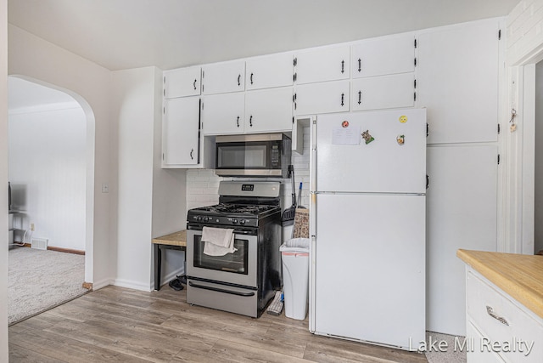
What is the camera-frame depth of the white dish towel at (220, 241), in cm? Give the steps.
Edges: (200, 240), (234, 240)
True span across the view ≈ 31.1 cm
Apparent span = 234 - 200 = 34 px
Focal length ≈ 260 px
Distance = focal length × true span / apparent span = 260 × 31.1 / 34 = 237.8 cm
